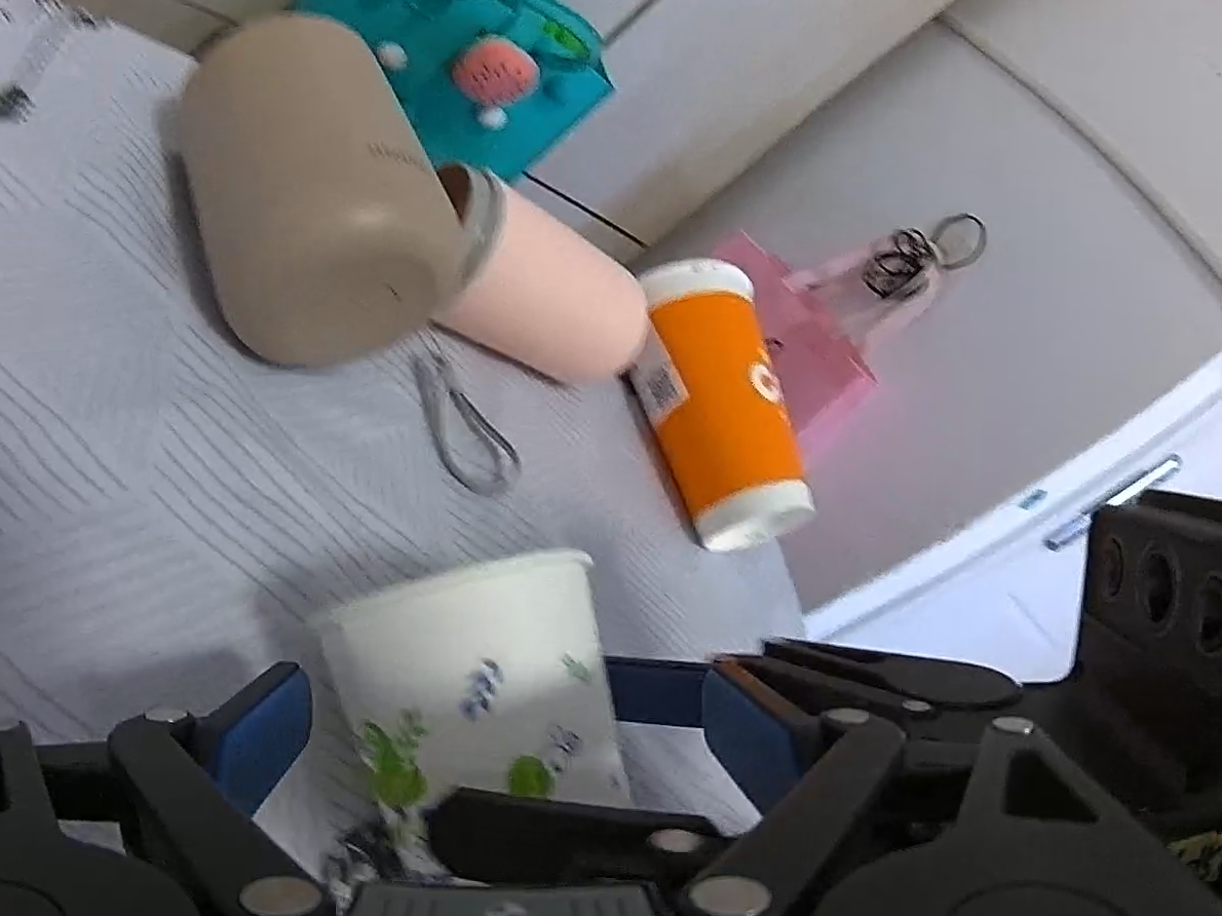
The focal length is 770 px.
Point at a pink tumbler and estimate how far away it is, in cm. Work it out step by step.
Location: (544, 300)
Edges: (496, 351), (558, 221)
Apparent span = √((558 − 496)² + (351 − 221)²) = 144 px
Actual span ≈ 5.8 cm
Distance from the camera = focal length × actual span ÷ apparent span = 770 × 5.8 ÷ 144 = 31.0 cm
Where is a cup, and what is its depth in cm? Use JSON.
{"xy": [704, 379], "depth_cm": 35.8}
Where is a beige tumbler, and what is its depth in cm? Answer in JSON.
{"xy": [334, 239], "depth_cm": 18.4}
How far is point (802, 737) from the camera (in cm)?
10.9
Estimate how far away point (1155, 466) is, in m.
0.672
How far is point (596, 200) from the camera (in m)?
1.067
